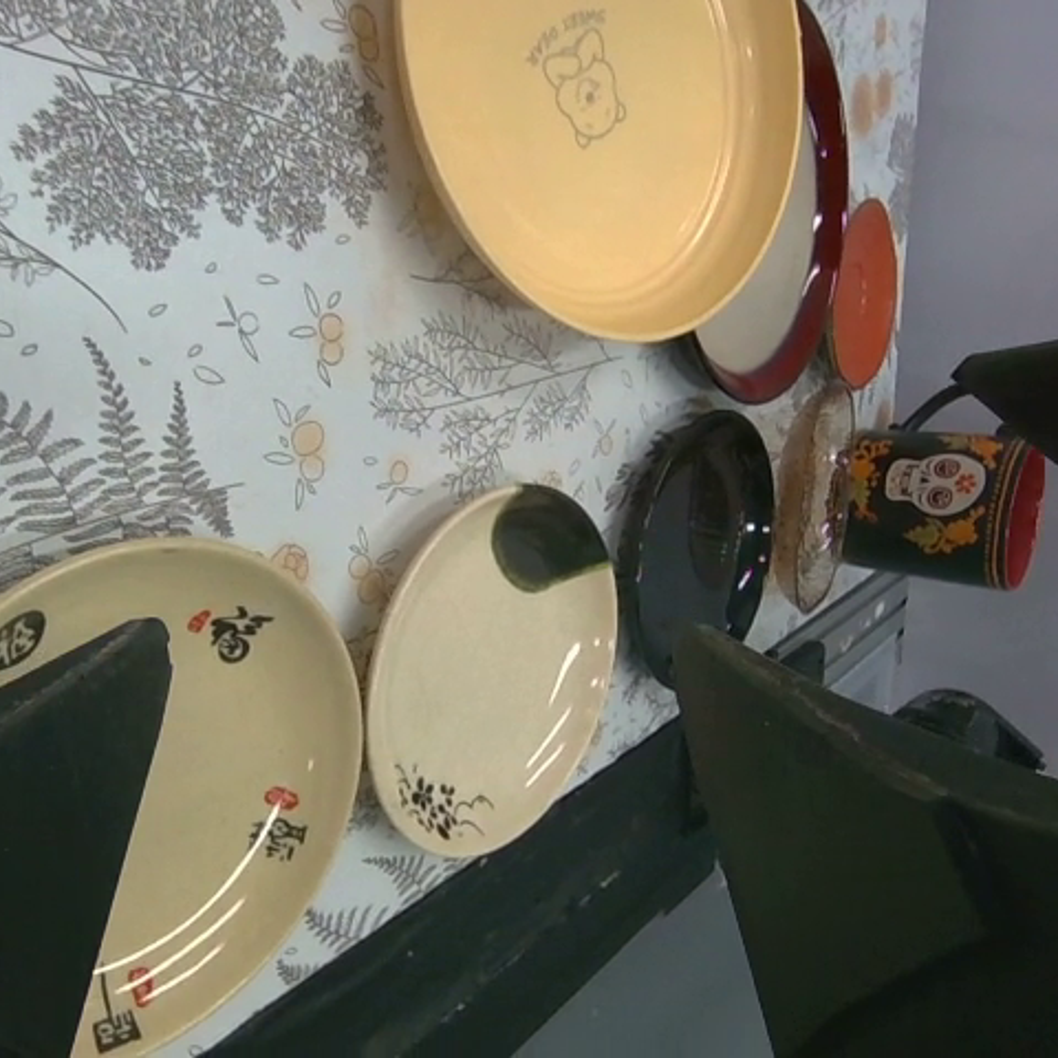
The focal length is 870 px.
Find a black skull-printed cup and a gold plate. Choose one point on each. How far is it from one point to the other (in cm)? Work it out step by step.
Black skull-printed cup: pixel (946, 505), depth ~ 55.7 cm
Gold plate: pixel (609, 148), depth ~ 33.8 cm
Difference in the image plane ~ 29.7 cm
Depth difference = 55.7 - 33.8 = 21.9 cm
Total distance = sqrt(difference in the image plane**2 + depth difference**2) = sqrt(29.7**2 + 21.9**2) = 36.9 cm
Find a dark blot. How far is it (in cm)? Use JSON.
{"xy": [545, 541], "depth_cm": 36.2}
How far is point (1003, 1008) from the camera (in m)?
0.067
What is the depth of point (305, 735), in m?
0.288
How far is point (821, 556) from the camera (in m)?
0.584
